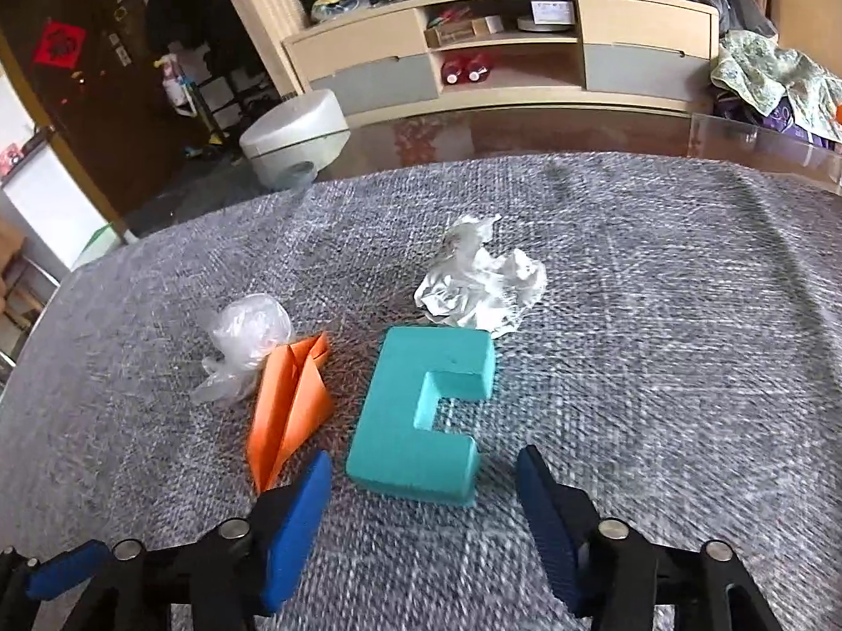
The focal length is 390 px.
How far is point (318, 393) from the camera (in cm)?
14.7
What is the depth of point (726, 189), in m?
0.17
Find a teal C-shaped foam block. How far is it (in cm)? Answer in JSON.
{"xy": [403, 412], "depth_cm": 12.3}
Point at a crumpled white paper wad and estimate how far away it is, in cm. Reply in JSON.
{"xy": [478, 281], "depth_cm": 13.4}
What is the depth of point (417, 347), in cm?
13.6
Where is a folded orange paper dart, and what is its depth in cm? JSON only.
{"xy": [290, 409], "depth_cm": 14.6}
